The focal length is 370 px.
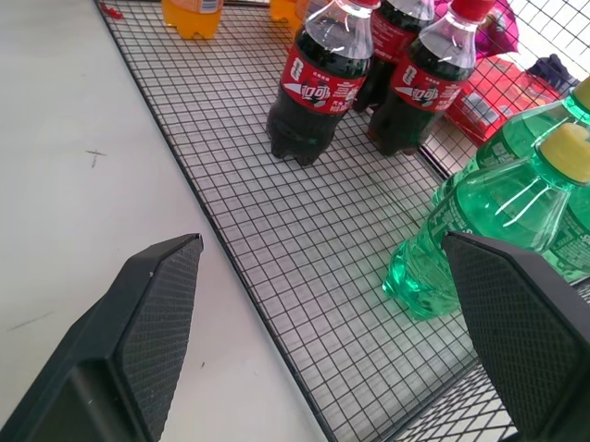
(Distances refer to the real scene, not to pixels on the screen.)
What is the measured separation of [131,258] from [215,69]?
35.3 centimetres

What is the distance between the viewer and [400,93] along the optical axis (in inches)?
13.08

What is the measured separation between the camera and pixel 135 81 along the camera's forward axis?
33.0cm

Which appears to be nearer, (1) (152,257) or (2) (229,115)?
(1) (152,257)

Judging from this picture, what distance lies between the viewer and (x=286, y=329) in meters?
0.239

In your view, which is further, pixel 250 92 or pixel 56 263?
pixel 250 92

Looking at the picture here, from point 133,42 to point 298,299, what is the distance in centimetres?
30.9

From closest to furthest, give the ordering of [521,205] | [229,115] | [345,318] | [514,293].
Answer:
1. [514,293]
2. [521,205]
3. [345,318]
4. [229,115]

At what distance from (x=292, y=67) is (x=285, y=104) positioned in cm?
3.0

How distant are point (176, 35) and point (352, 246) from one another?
0.994 feet

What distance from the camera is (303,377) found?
225 mm

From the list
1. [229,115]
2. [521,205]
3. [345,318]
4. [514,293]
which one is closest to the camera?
[514,293]

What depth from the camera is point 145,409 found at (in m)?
0.064

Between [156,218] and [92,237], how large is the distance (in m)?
0.042

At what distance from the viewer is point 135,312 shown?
62 mm

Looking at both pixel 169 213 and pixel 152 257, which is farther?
pixel 169 213

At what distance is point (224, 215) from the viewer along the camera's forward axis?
0.906ft

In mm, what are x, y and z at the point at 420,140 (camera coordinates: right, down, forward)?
(126, -82, 368)

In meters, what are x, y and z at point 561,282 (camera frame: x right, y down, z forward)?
(0.051, 0.012, 0.069)

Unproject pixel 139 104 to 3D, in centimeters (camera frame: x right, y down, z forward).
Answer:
(-13.6, -10.2, 31.6)

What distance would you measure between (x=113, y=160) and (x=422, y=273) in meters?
0.239

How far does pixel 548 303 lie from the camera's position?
65 millimetres

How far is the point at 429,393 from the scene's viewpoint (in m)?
0.245
